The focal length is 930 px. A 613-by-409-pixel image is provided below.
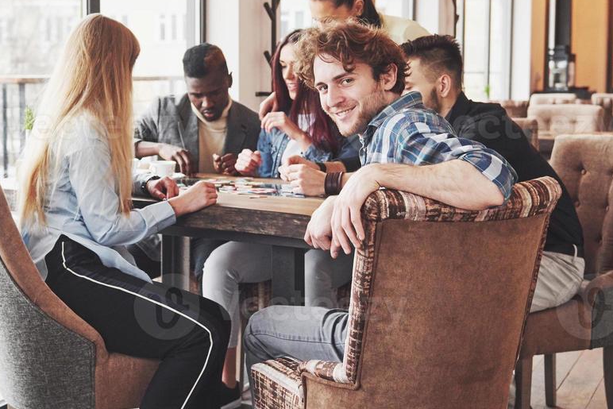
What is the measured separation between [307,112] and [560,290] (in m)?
0.99

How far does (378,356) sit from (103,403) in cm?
80

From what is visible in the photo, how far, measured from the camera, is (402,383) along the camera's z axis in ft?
5.98

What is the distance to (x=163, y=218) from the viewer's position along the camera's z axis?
2.38m

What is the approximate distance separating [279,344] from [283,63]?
129 centimetres

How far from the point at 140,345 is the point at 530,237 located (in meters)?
0.98

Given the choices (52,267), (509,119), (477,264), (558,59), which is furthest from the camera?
(558,59)

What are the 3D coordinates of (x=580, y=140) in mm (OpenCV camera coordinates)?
(966, -228, 3398)

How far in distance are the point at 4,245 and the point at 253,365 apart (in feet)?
2.09

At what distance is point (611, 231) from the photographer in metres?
3.22

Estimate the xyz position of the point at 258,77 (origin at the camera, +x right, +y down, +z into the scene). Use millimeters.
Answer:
(-260, -687, 5017)

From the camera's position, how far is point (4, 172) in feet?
12.6

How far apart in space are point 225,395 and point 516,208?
163 centimetres

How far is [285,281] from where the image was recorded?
2.52 m

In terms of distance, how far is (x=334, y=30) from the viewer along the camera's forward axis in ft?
6.74

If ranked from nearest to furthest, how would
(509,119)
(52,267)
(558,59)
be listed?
(52,267) → (509,119) → (558,59)

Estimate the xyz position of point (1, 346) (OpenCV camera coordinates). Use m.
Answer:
(-0.74, 0.35, 2.24)

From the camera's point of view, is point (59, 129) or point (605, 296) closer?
point (59, 129)

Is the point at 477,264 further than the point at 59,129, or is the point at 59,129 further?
the point at 59,129

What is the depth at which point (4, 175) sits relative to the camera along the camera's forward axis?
3.84 m

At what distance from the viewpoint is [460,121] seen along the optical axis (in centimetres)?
276

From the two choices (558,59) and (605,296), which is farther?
(558,59)

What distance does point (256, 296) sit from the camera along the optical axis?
10.5ft
